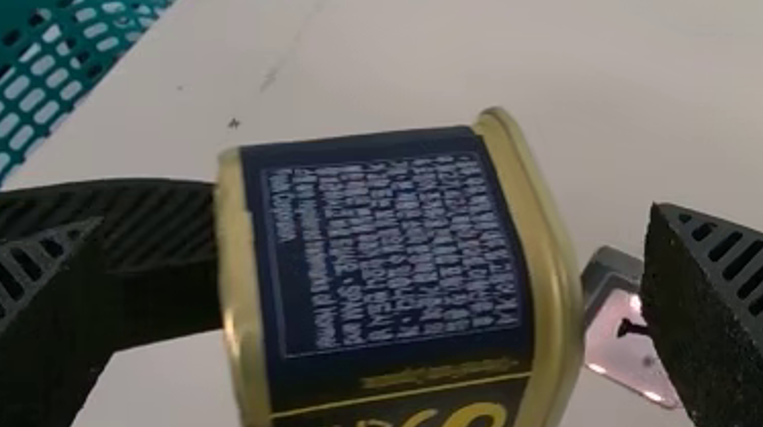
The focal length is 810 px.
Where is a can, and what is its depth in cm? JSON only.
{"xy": [401, 291], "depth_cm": 11.9}
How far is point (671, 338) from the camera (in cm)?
11.5
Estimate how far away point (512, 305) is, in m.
0.118
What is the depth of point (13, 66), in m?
0.714
